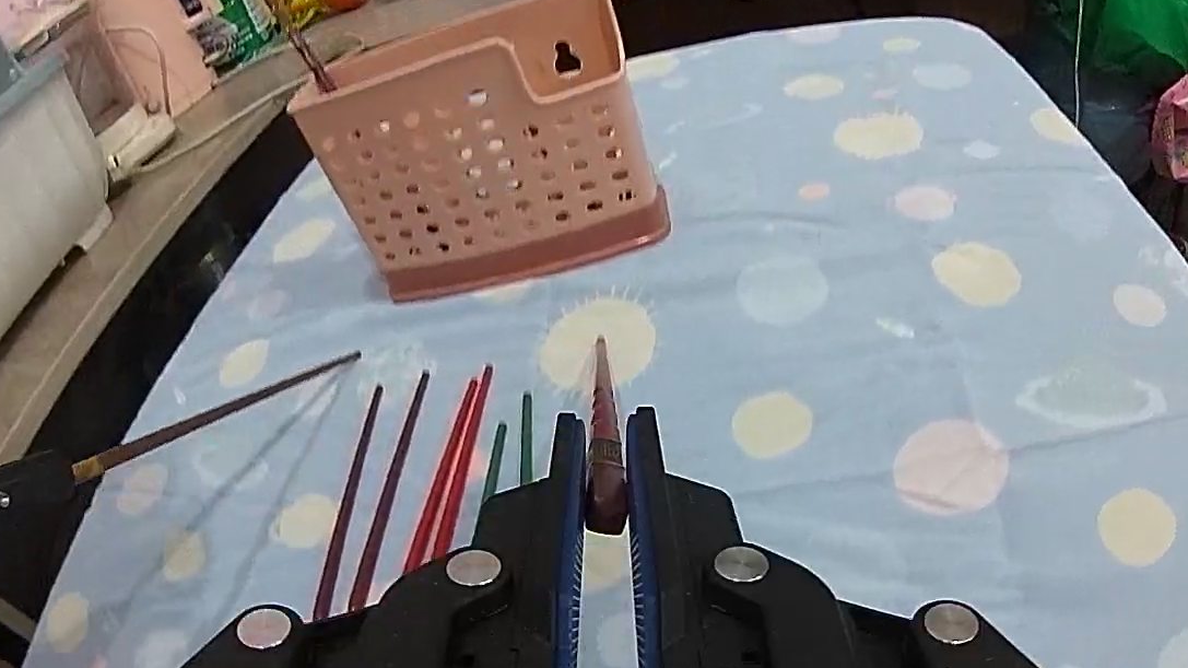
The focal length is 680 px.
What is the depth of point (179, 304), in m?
0.697
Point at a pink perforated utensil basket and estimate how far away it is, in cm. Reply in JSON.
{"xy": [479, 147], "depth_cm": 35.5}
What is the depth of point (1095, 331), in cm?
26.0
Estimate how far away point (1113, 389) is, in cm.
23.5
